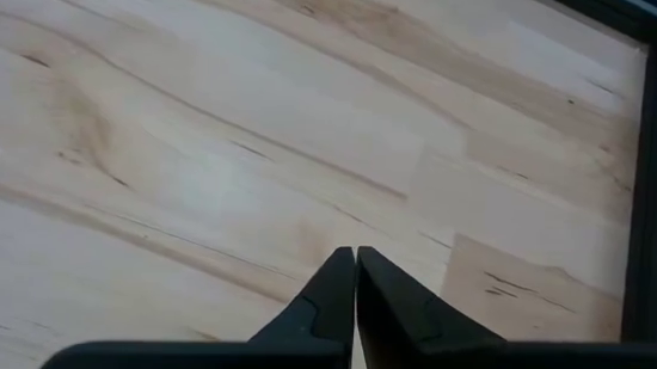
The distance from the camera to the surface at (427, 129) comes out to twenty-two centimetres.
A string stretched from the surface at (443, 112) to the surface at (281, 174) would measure ten centimetres.
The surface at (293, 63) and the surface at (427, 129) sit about eight centimetres from each other.
